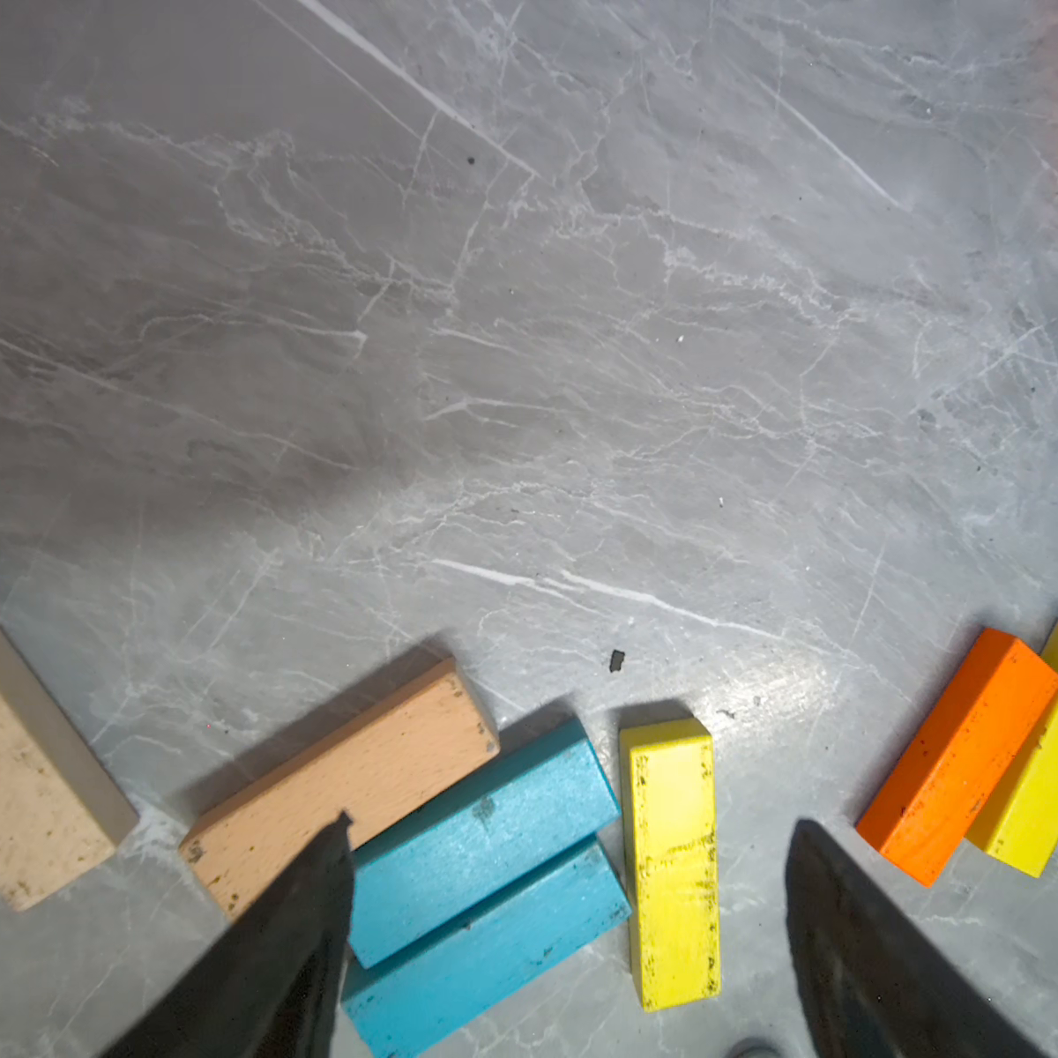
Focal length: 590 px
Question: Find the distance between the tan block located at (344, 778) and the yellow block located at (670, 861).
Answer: ~10.9 cm

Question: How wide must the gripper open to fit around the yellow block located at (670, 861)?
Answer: Probably around 3.2 cm.

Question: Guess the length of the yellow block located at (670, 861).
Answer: Around 9.4 cm, longest side.

